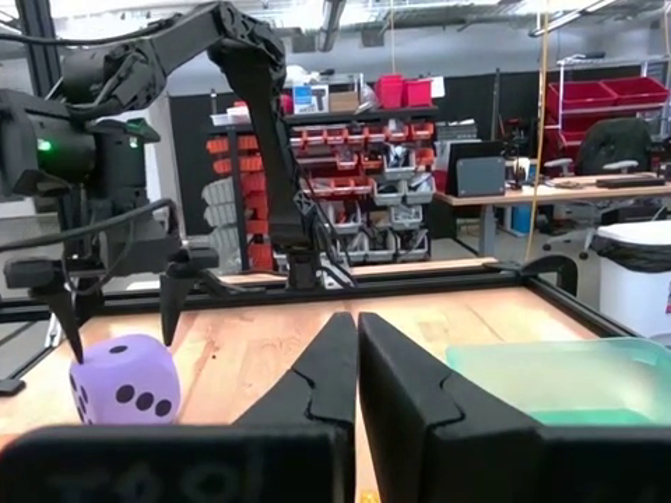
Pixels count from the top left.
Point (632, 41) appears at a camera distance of 472.8 centimeters.
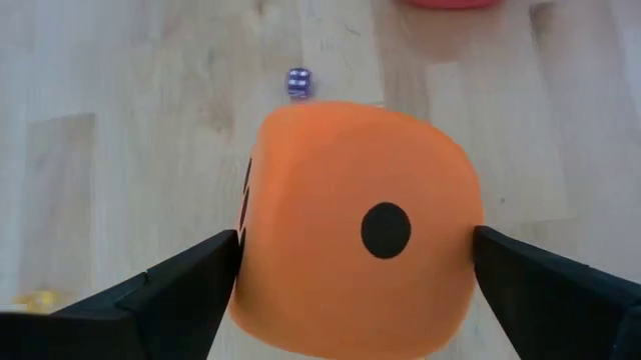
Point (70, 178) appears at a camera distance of 20.3 centimeters.
